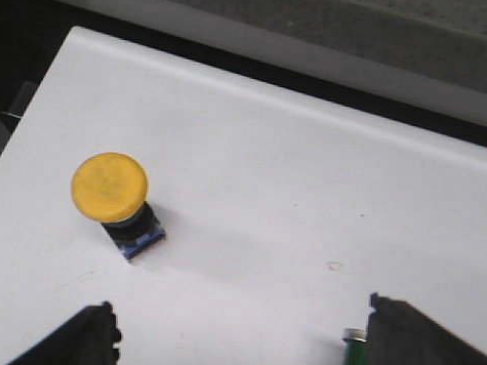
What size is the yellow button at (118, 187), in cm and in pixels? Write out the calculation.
Actual size ≈ 3.8 cm
Edge pixels: (72, 187), (148, 187)
Size in pixels = 148 - 72 = 76 px
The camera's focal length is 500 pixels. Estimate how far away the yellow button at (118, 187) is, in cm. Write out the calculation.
Depth = focal length · actual size / size in pixels = 500 · 3.8 / 76 = 25.0 cm
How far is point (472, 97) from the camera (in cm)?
32.0
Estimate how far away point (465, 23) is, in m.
0.269
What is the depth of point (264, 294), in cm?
30.8
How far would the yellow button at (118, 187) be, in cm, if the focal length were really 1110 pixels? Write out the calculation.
Depth = focal length · actual size / size in pixels = 1110 · 3.8 / 76 = 55.5 cm
